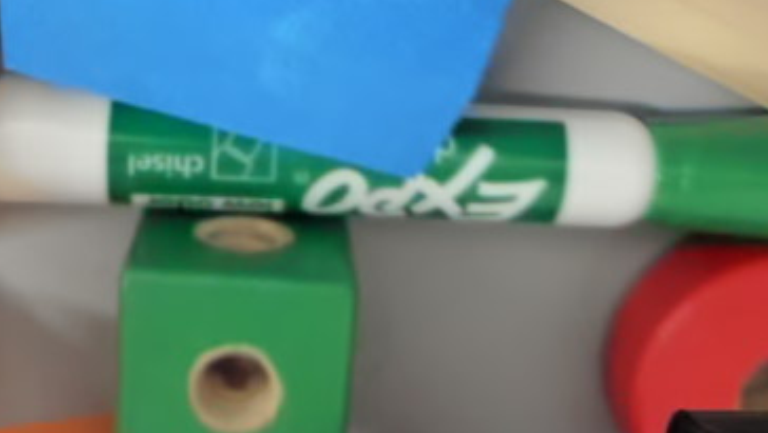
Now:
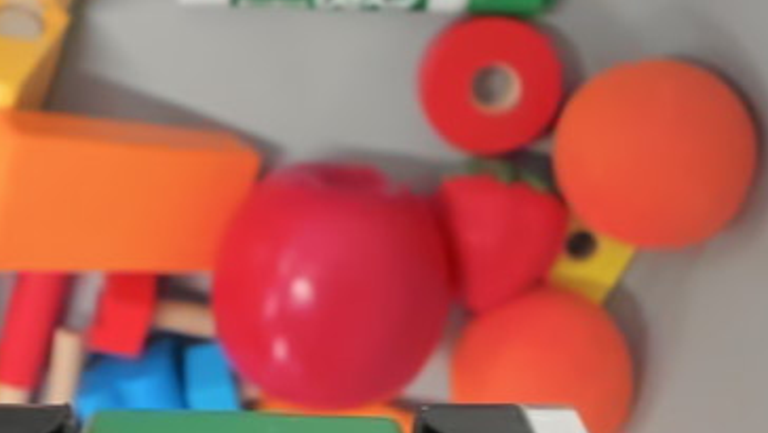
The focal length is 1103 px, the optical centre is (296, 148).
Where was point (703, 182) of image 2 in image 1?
out of view
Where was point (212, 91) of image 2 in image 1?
hidden
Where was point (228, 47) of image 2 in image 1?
hidden
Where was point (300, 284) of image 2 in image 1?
out of view
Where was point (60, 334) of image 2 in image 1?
out of view
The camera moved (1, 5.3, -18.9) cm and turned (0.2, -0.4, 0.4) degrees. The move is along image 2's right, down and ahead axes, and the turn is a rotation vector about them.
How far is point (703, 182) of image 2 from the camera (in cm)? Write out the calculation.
Same point in image 1: out of view, so can't triangulate
Depth ≈ 32.0 cm
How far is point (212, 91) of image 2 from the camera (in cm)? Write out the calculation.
Same point in image 1: hidden, so can't triangulate
Depth ≈ 36.6 cm
